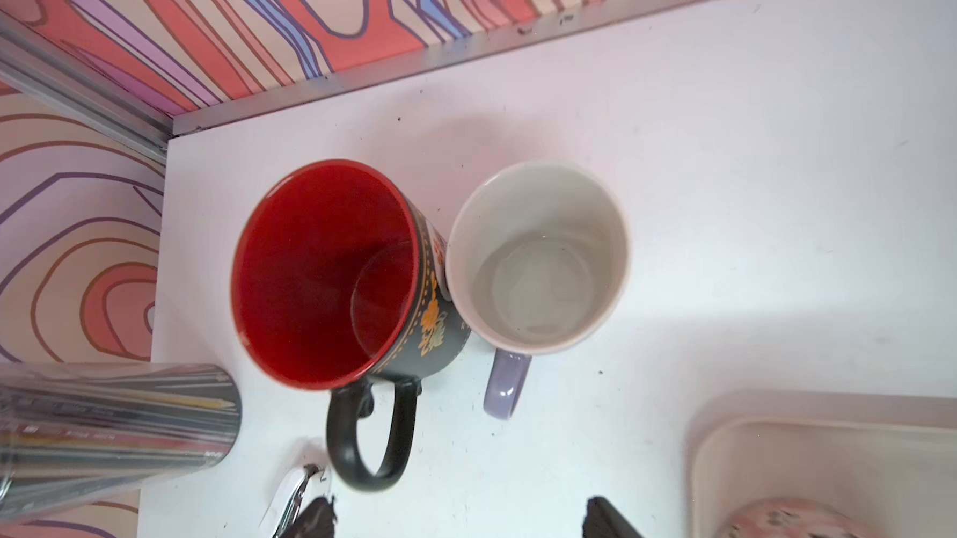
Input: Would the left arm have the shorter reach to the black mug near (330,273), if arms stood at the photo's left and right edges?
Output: yes
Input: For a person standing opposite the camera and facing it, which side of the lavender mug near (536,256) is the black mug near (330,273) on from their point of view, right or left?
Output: right
